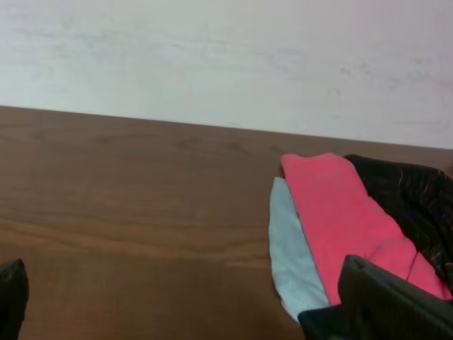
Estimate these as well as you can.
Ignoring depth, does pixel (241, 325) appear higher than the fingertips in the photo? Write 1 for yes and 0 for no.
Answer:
0
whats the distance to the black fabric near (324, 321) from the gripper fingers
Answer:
8.8 inches
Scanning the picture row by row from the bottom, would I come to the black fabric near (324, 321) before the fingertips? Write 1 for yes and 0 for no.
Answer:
1
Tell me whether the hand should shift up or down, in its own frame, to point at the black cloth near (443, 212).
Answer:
down
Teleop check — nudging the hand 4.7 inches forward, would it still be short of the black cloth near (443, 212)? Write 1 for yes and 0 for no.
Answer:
1
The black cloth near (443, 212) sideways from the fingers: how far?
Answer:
12.2 inches right
